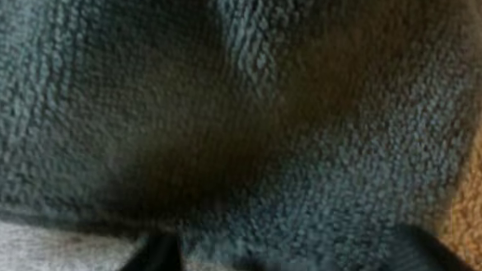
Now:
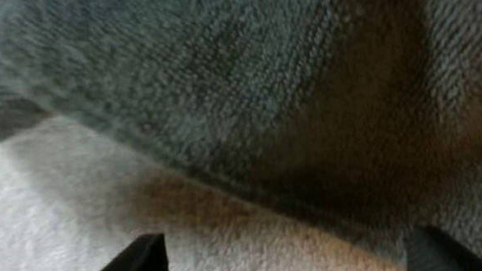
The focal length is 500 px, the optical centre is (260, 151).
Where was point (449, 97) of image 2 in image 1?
[259, 67]
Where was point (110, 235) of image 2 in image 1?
out of view
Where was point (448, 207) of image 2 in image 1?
[294, 194]
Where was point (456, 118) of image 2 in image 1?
[275, 89]
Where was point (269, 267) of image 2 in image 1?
out of view
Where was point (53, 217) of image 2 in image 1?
out of view
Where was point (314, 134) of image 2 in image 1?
[109, 137]
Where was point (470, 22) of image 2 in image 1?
out of view
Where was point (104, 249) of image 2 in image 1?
out of view
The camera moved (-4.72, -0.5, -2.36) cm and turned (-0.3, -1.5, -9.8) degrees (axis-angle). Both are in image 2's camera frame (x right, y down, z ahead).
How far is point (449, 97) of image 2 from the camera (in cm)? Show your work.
Match in image 1: (259, 67)
Lens distortion: small
Without the rotation = (259, 67) rotated by (0.3, 1.5, 9.8) degrees = (287, 66)
Parallax in x = 287 − 449 = -162 px
Pixels from centre = 287 − 260 = 27 px
Depth = (focal length × move right − pixels from centre × move ahead) / parallax = (500 × (-4.72) − 27 × (-2.36)) / (-162) = (-2360 − (-63.72)) / (-162) = -2296.28 / (-162) = 14.2 cm
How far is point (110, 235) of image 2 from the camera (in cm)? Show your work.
Match in image 1: out of view, so can't triangulate
Estimated depth ≈ 17.8 cm
